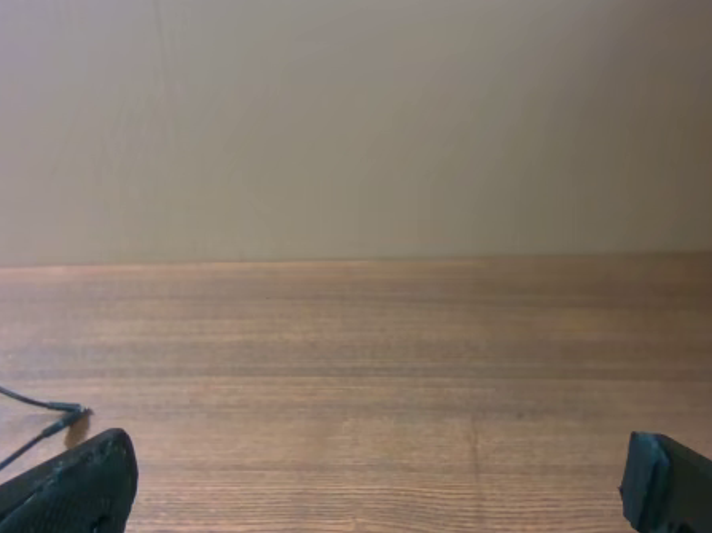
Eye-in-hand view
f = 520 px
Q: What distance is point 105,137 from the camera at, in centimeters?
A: 59.0cm or so.
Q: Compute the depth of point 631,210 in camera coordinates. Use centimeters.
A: Maybe 60.3cm.
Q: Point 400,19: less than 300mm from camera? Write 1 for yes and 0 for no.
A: 0
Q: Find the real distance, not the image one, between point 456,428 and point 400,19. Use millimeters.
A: Around 402mm.
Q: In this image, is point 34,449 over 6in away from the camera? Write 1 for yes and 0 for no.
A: 1
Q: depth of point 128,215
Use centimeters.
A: 62.9cm, roughly.
